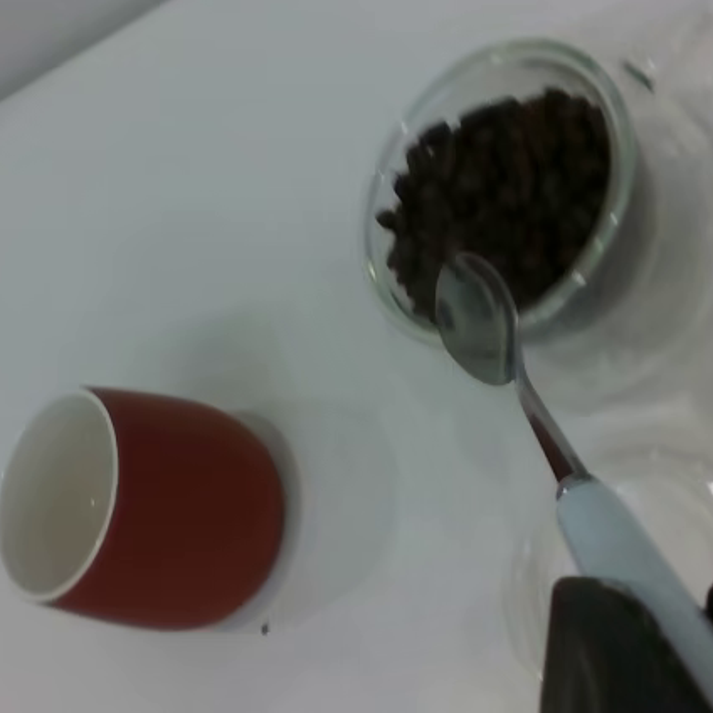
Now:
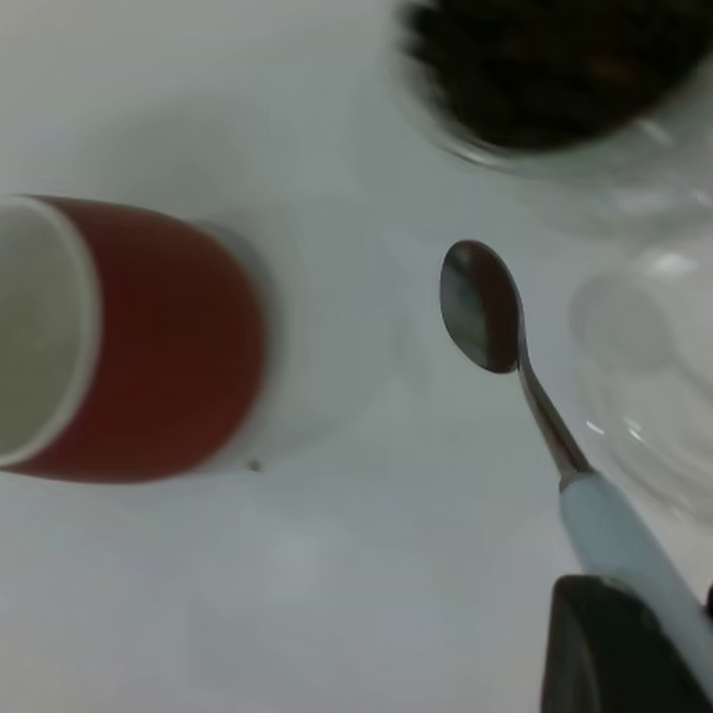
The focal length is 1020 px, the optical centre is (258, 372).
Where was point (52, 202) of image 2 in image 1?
[106, 390]
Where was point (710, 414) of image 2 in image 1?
hidden
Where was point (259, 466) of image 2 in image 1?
[271, 628]
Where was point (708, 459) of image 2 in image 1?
hidden
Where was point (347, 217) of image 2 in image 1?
[357, 420]
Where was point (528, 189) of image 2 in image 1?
[494, 416]
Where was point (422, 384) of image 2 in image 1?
[397, 572]
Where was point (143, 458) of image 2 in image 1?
[156, 605]
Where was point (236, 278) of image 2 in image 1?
[261, 461]
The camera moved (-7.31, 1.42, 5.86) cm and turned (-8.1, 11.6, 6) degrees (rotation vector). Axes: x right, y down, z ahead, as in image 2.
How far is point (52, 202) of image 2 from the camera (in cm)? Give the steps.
Match in image 1: (106, 390)
Lens distortion: small
Without the rotation = (106, 390) rotated by (8.1, -11.6, -6) degrees = (-121, 270)
Shift in x = -121 − 52 = -173 px
Pixels from centre = -121 − 258 = -379 px
Depth = (focal length × move right − pixels from centre × move ahead) ÷ shift = (1020 × (-7.31) − (-379) × 5.86) ÷ (-173) = (-7456.2 − (-2220.94)) ÷ (-173) = -5235.26 ÷ (-173) = 30.3 cm
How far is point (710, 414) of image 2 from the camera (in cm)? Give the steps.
Match in image 1: hidden, so can't triangulate
Depth by eye ≈ 27.4 cm
